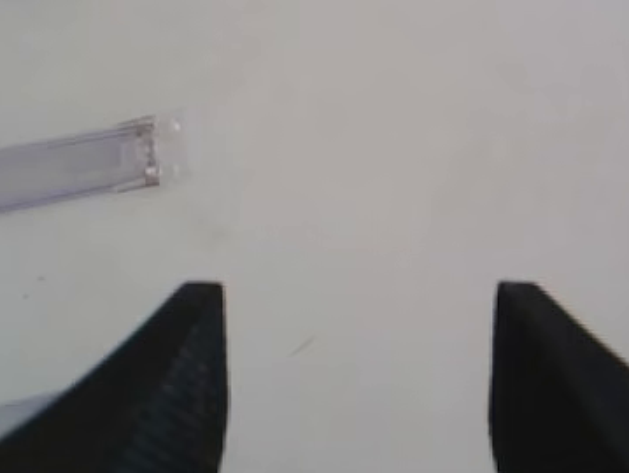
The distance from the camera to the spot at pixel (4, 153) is 0.411m.
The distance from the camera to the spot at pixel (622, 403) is 0.085m.
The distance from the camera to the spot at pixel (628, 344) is 0.339m.
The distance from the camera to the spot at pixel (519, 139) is 0.394m.
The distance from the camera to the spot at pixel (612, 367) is 0.093m.
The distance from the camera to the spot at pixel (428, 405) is 0.332m.
